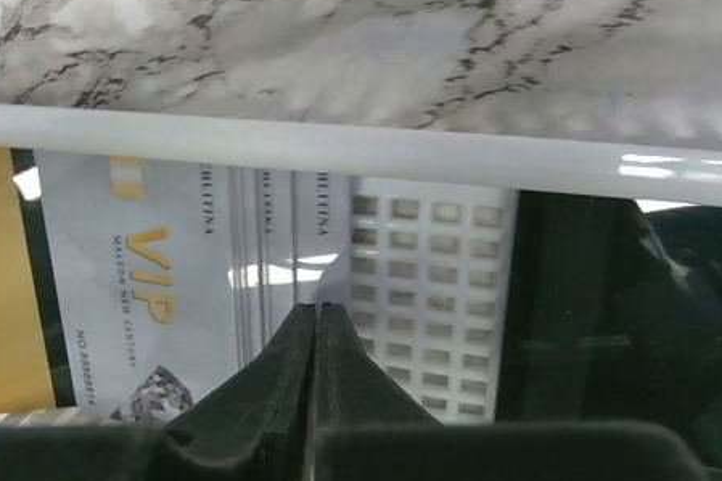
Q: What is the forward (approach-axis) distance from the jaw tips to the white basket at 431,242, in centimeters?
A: Around 1.3 cm.
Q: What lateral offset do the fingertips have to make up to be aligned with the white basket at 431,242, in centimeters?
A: Right: 2.6 cm.
